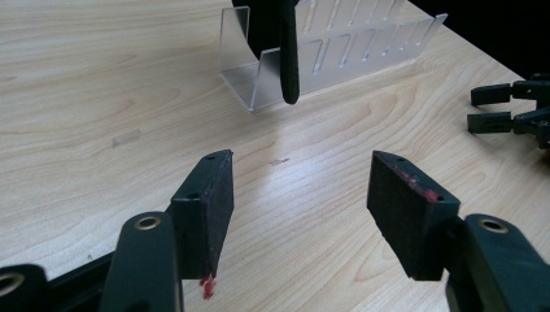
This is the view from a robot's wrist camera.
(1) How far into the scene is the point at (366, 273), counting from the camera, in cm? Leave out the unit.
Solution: 20.5
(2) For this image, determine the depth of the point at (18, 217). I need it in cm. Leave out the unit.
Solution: 17.5
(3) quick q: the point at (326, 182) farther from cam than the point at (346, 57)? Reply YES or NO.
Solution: NO.
